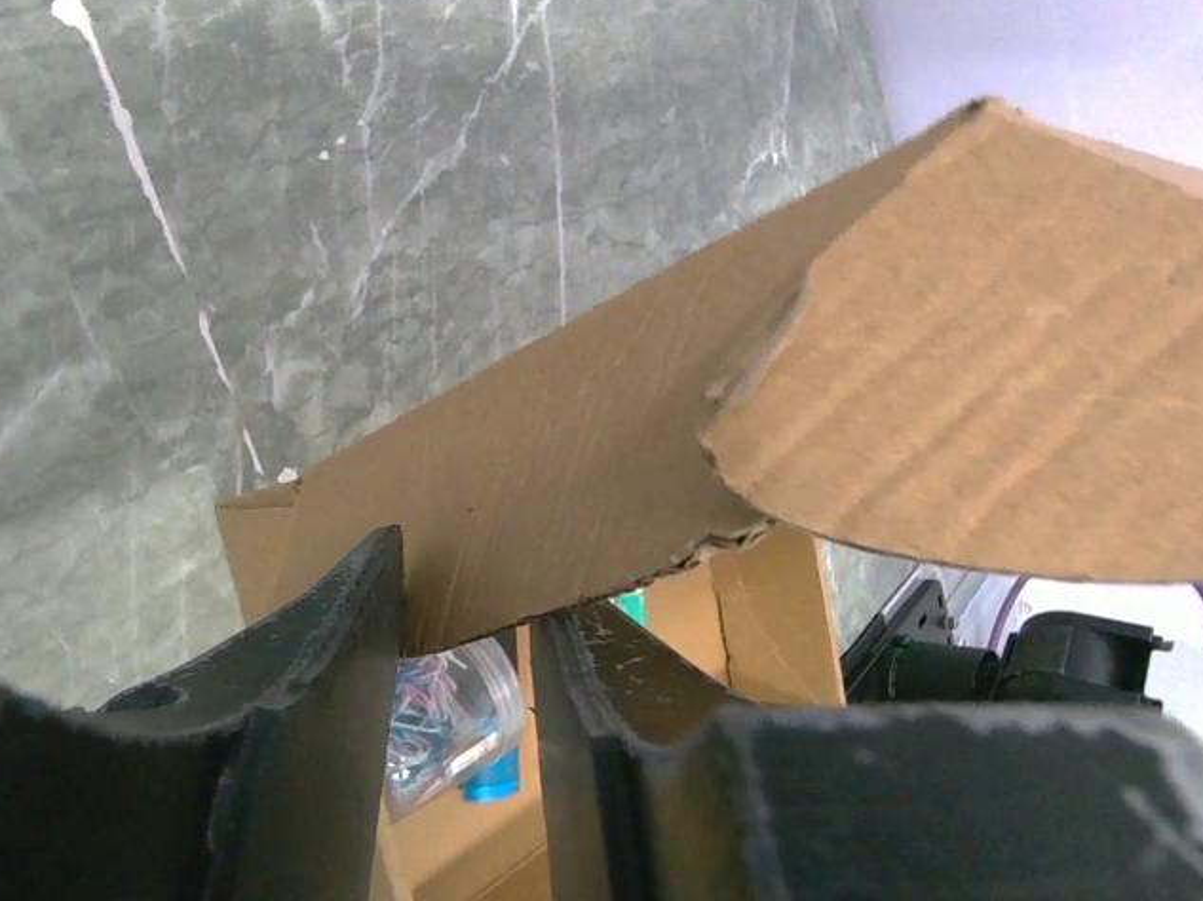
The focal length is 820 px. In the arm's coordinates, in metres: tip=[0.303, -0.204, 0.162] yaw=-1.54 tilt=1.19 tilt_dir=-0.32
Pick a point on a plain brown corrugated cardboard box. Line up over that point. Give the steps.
Plain brown corrugated cardboard box: pixel (962, 369)
Spot straight below the gripper: (466, 546)
Offset right in the picture ≈ -0.012 m, after correcting for the viewing angle (in raw pixels, the point is right of the landing spot)
Offset up in the picture ≈ 0.013 m
Picture right, in the arm's axes = (cos(yaw), sin(yaw)) = (cos(-1.54), sin(-1.54)) = (0.031, -1.000)
Picture up, in the arm's axes = (-sin(yaw), cos(yaw)) = (1.000, 0.031)
Move = offset right * picture right + offset up * picture up = -0.012 * (0.031, -1.000) + 0.013 * (1.000, 0.031) = (0.013, 0.012) m
Goal = tip + move = (0.303, -0.204) + (0.013, 0.012) = (0.316, -0.192) m
Distance to move = sqrt(0.013^2 + 0.012^2) = 0.018 m
Lined up to begin with (within 0.02 m)? 0.018 < 0.02, so yes
